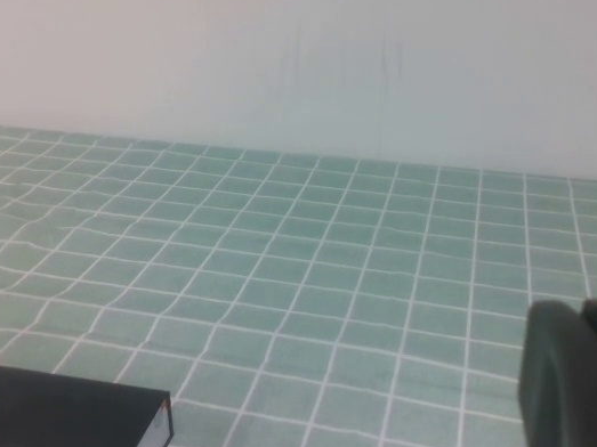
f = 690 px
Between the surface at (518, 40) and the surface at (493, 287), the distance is 28 centimeters.
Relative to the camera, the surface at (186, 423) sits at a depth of 48 centimeters.
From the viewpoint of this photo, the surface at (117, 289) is 64 centimeters away.
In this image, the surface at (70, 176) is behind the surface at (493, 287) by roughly 24 centimeters.
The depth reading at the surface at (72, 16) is 84 centimeters.
